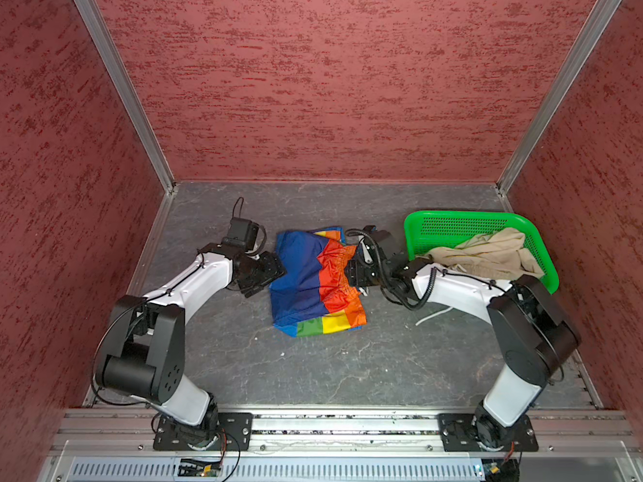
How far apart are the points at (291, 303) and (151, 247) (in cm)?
52.4
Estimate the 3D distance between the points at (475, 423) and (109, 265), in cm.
96.0
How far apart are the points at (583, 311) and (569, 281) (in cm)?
8.8
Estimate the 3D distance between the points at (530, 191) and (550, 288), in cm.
38.4
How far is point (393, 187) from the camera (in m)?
1.234
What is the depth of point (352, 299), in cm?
91.4
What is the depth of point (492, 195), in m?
1.220
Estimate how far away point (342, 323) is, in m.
0.885
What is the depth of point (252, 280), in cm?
79.8
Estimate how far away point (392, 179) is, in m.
1.278
